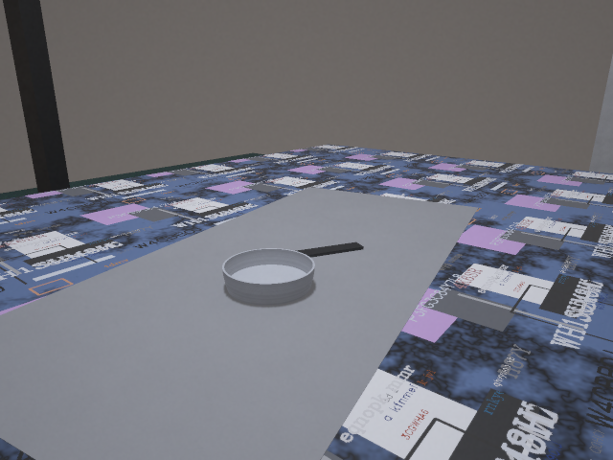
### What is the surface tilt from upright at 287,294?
11°

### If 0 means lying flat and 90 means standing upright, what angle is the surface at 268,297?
79°

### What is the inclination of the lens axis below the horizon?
18°

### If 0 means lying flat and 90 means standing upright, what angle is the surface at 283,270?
1°

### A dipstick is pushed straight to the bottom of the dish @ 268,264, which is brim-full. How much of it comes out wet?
0.6 inches

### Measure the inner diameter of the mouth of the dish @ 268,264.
3.2 inches

